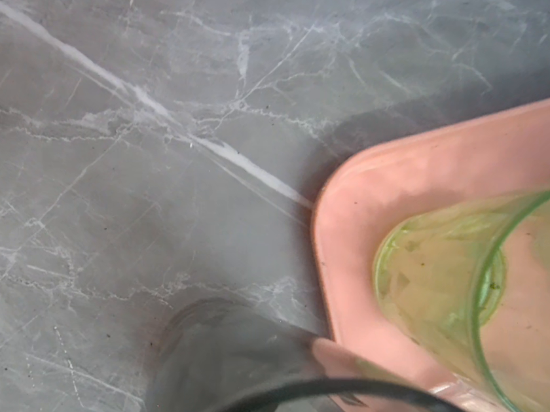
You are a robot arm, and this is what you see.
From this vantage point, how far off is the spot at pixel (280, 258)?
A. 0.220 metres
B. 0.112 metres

A.

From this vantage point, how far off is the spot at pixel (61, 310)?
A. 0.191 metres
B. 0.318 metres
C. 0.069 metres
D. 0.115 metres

A.

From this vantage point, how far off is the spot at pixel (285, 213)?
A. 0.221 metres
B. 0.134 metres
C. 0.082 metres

A.

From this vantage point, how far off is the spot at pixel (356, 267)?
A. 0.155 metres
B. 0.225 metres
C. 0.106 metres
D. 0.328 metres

B.

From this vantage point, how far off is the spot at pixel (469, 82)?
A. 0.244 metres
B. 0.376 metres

A.

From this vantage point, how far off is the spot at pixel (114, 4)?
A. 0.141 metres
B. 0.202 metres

B.

